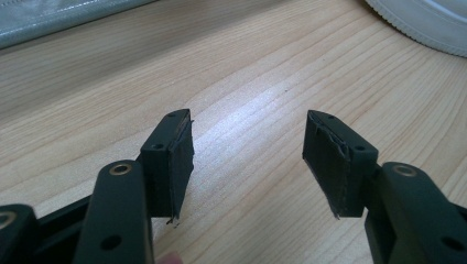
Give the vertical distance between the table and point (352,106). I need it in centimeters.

It's 0.0 cm up.

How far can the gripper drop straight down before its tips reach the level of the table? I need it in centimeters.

I'd estimate 3.2 cm.

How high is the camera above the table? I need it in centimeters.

The camera is at 12.4 cm.

